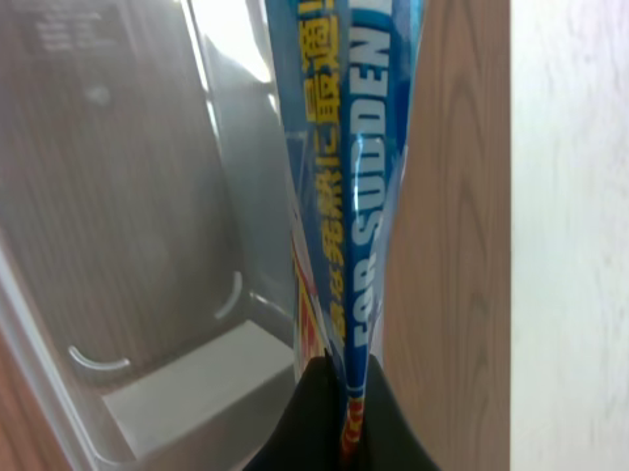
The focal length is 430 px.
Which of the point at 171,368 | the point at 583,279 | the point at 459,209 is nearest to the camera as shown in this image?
the point at 171,368

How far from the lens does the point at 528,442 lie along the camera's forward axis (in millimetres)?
605

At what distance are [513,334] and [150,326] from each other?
0.493 m

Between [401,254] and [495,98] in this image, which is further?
[495,98]

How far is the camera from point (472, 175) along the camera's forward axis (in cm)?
44.0

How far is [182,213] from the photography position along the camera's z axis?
9.79 inches

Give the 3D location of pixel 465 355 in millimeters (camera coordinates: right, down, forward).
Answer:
(183, 144, 500)

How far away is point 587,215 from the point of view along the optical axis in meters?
0.441

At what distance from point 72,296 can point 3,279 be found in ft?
0.097

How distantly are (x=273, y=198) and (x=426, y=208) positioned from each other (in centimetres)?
17.5

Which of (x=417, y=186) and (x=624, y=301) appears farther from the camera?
(x=624, y=301)

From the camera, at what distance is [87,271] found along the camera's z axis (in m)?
0.222

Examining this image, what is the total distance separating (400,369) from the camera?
16.41 inches

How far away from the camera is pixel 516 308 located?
548 millimetres

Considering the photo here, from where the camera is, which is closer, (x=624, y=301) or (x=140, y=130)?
(x=140, y=130)

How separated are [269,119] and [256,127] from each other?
0.011m

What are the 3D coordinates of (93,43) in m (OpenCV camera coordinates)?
(-0.104, -0.091, 0.206)

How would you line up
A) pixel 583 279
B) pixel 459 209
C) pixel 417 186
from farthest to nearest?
pixel 583 279 → pixel 459 209 → pixel 417 186

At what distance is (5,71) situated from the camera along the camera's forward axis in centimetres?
18.8

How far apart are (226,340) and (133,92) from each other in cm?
15.1

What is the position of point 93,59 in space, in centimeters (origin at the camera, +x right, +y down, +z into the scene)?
(-10.4, -8.4, 20.8)

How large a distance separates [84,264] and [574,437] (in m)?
0.620

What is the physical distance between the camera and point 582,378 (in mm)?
508
